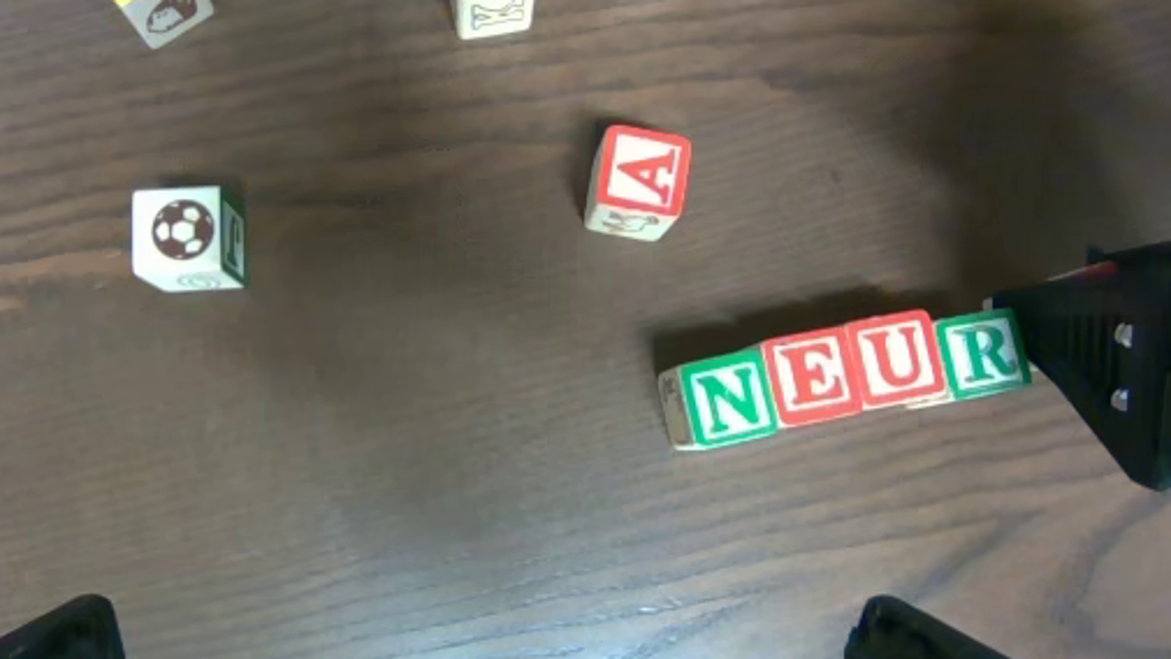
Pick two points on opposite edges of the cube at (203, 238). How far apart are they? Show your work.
True span: about 3.8 cm
Edges: (132, 242), (245, 237)
Apparent span = sqrt((245 - 132)^2 + (242 - 237)^2) = 113 px
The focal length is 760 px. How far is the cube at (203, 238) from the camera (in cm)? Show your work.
Distance from the camera = focal length * true span / apparent span = 760 * 3.8 / 113 = 25.6 cm
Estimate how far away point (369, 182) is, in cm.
28.9
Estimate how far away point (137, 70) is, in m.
0.292
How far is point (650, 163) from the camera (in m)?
0.260
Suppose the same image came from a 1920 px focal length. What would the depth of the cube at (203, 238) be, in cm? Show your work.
Distance from the camera = focal length * true span / apparent span = 1920 * 3.8 / 113 = 64.6 cm
